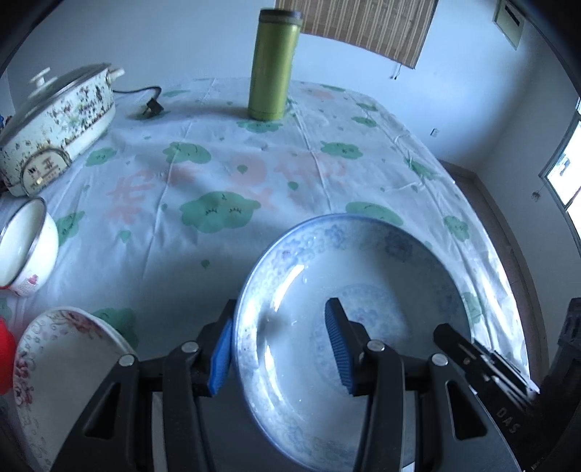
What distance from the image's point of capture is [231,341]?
0.096 meters

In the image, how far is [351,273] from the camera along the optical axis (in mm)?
160

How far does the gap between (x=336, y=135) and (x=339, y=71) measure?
1505mm

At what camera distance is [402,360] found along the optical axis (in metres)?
0.072

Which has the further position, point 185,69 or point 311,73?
point 311,73

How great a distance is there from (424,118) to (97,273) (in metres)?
2.434

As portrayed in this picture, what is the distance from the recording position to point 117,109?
0.300 meters

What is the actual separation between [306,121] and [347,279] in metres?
0.282

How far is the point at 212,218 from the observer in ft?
0.612

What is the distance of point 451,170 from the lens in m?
2.097

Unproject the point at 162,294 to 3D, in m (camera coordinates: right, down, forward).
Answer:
(-0.091, 0.034, 0.146)

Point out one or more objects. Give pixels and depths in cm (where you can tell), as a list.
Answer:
- cloud-print tablecloth (218,174): 21.7 cm
- blue-and-white patterned bowl (363,291): 15.7 cm
- green flask (274,65): 22.9 cm
- floral plate (65,356)
- flowered electric pot (55,120)
- white enamel cup (25,243)

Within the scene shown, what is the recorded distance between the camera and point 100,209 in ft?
0.568

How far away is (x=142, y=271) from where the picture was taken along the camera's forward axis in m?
0.152

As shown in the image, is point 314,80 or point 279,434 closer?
point 279,434

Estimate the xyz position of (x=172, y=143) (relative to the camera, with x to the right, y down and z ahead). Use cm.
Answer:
(-14.6, -13.7, 24.0)

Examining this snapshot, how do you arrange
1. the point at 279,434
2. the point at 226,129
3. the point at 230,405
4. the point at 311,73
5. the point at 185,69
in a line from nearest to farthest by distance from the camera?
the point at 279,434, the point at 230,405, the point at 226,129, the point at 185,69, the point at 311,73

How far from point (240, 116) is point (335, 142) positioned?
0.153 meters
